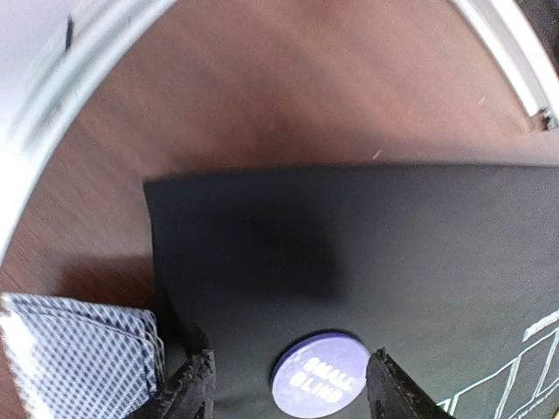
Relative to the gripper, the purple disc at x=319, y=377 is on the right.
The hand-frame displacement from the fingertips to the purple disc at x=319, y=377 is 1.3 cm right, 2.7 cm down and 1.4 cm forward.
